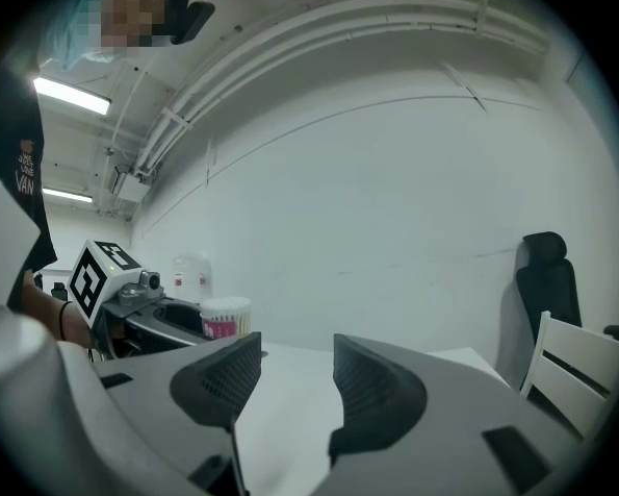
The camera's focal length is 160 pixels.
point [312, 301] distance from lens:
86 cm
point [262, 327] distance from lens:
97 cm
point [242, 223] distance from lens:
114 cm
